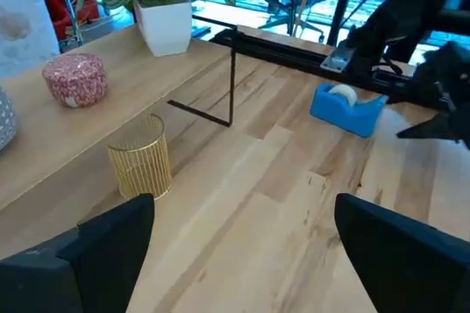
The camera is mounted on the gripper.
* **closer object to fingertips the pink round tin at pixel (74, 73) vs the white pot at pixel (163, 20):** the pink round tin
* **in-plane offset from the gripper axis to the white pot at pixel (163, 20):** left 7.5 cm and up 10.0 cm
